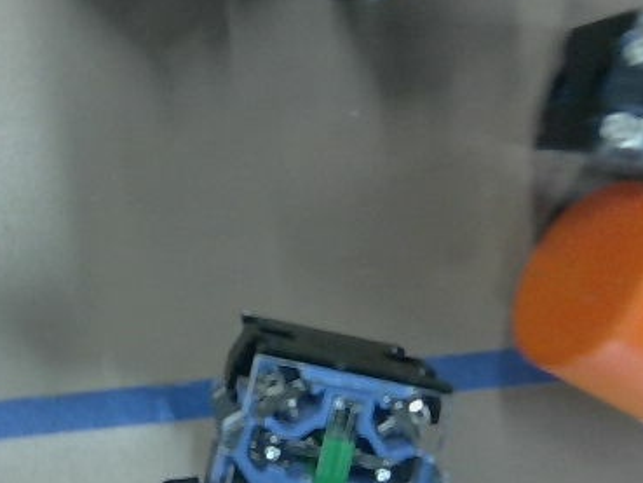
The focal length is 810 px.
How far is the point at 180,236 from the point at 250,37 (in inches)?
1.90

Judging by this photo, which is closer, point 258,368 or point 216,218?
point 258,368

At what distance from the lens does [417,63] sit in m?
0.19

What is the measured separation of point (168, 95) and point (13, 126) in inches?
1.40

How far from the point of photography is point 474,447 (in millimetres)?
213

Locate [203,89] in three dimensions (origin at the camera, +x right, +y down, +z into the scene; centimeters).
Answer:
(-2.7, -3.5, 18.3)

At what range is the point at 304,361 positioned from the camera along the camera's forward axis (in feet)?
0.43

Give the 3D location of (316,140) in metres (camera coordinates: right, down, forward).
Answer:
(-0.001, -0.024, 0.190)

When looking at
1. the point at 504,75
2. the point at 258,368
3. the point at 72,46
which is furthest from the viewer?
the point at 504,75

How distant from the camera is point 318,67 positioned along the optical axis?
7.37 inches

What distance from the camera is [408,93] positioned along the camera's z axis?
0.19 meters

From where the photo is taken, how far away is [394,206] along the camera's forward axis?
0.20 meters

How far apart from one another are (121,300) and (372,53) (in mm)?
82

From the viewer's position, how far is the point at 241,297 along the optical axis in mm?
193

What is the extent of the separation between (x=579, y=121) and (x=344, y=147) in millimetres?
51

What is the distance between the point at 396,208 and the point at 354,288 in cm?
2.2

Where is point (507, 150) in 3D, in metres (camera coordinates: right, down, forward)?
(0.045, -0.022, 0.202)

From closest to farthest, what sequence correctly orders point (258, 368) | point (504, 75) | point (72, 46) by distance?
1. point (258, 368)
2. point (72, 46)
3. point (504, 75)

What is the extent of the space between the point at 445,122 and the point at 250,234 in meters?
0.05

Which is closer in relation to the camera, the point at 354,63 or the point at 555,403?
the point at 354,63

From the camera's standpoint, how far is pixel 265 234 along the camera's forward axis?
0.19 metres

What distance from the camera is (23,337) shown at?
183 mm
